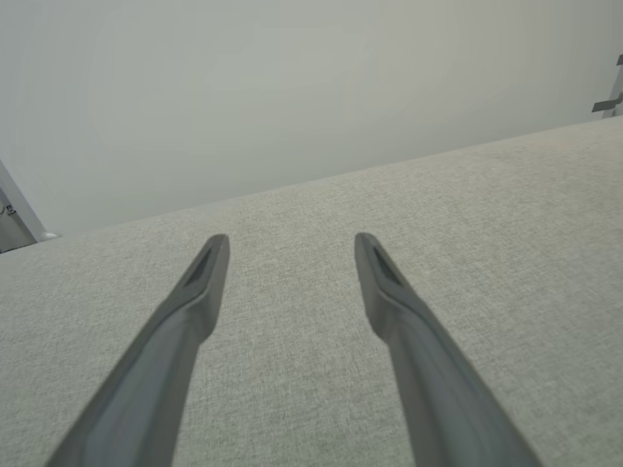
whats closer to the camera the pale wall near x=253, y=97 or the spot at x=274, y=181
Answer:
the pale wall near x=253, y=97
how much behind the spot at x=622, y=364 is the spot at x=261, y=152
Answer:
~407 millimetres
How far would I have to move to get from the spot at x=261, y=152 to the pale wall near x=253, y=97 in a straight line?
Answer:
~97 millimetres
